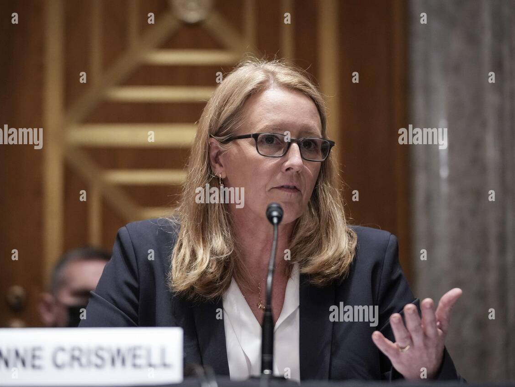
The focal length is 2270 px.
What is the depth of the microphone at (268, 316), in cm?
272.9
